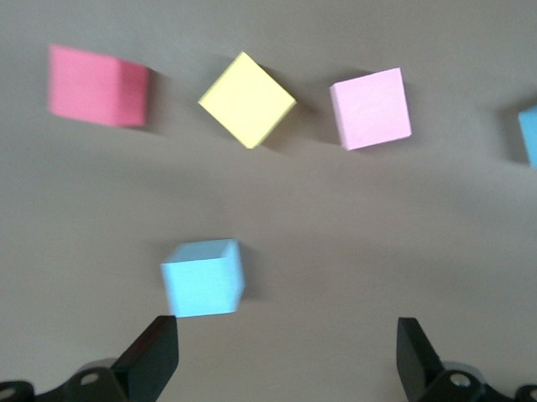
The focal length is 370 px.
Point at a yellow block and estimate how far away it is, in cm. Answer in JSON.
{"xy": [244, 100], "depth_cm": 33.2}
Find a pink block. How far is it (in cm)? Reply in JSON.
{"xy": [370, 105], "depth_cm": 33.7}
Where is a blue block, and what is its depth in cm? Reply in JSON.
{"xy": [202, 272], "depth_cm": 36.9}
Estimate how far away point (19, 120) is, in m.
0.396
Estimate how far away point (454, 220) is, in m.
0.422
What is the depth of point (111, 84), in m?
0.332
